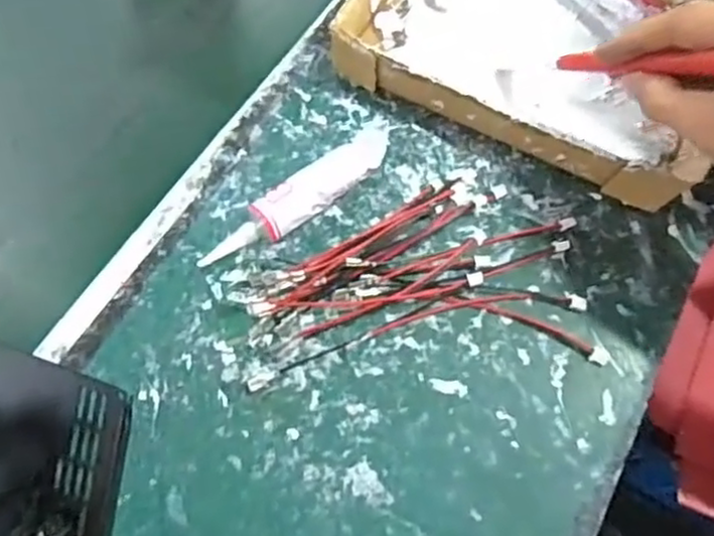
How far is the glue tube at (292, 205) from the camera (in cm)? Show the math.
Edges: (197, 266), (388, 137)
Physical size ≈ 13.2 cm
Size in pixels = √((388 - 197)² + (266 - 137)²) = 230 px
Focal length ≈ 700 px
Depth = focal length · physical size / size in pixels = 700 · 13.2 / 230 = 40.2 cm
